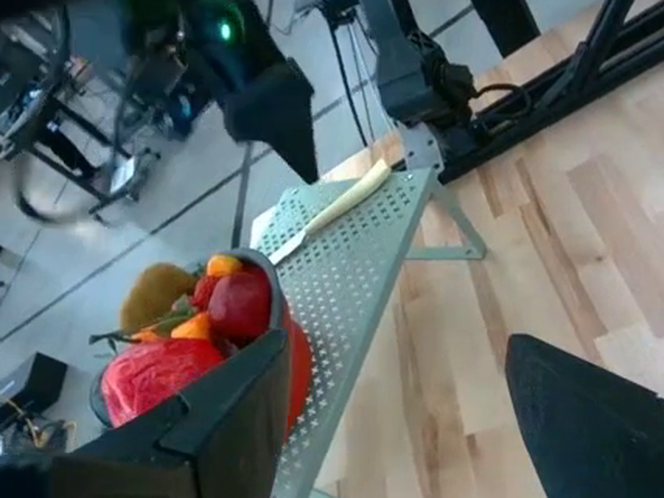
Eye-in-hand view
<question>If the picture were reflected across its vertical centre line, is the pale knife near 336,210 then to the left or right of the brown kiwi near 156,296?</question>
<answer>Left.</answer>
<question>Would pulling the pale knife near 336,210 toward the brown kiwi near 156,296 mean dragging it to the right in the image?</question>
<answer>No.</answer>
